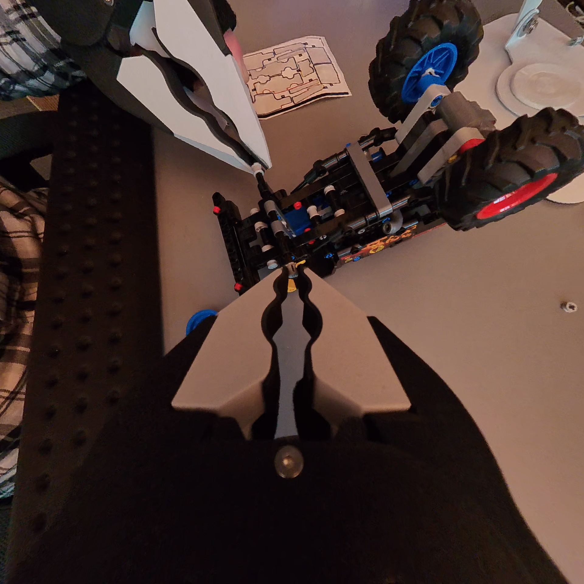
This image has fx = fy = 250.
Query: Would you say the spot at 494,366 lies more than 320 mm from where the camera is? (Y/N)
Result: N
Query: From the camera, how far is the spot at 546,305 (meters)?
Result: approx. 0.191 m
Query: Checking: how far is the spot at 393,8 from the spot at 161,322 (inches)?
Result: approx. 18.3 in
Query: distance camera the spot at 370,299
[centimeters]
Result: approx. 20.3 cm
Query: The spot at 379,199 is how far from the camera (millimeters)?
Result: approx. 146 mm
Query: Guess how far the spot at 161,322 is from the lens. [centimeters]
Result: approx. 20.9 cm
